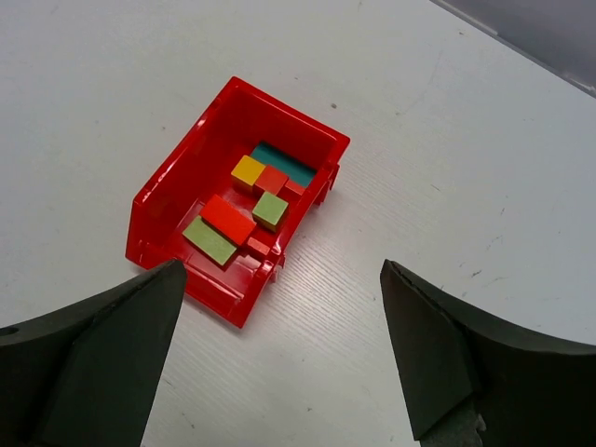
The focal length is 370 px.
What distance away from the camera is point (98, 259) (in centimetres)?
33.8

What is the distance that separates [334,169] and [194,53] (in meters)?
0.243

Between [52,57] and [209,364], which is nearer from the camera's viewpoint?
[209,364]

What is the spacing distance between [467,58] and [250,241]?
355 millimetres

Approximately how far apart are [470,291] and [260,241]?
0.211 meters

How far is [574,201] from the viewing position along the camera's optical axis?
0.394 m

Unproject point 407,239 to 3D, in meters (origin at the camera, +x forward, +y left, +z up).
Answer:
(0.367, -0.110, -0.011)

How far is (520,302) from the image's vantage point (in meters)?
0.355

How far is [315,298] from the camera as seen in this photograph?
342mm

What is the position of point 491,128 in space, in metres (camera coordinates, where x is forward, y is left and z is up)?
(0.415, -0.222, 0.116)

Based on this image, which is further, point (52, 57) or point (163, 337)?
point (52, 57)

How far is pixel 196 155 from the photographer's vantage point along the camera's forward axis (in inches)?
12.40

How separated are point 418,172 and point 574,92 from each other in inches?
9.37

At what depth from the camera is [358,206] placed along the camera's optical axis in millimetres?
374

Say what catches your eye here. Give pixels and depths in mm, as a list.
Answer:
- yellow cube (249, 169): 347 mm
- red cube (272, 180): 346 mm
- red plastic tray (178, 182): 309 mm

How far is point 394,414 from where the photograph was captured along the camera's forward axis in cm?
31.6

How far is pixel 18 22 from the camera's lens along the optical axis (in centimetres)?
41.2

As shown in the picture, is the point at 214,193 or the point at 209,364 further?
the point at 214,193
